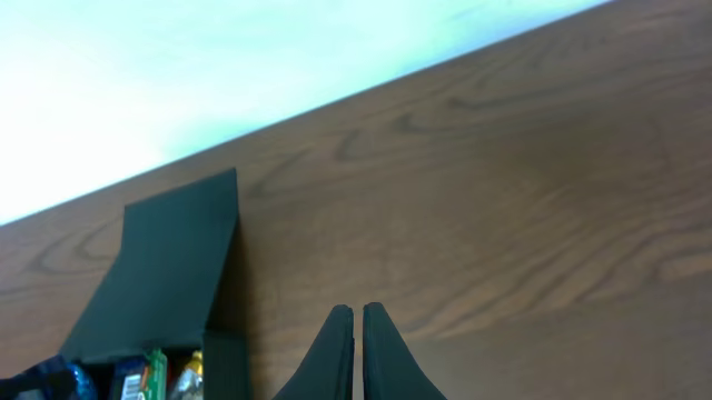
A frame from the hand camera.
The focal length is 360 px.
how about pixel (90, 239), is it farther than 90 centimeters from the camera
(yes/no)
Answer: no
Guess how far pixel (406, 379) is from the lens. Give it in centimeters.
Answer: 6.1
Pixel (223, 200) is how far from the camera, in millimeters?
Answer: 527
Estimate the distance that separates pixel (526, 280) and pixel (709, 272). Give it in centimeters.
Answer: 15.8
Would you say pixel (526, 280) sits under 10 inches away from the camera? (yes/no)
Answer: no
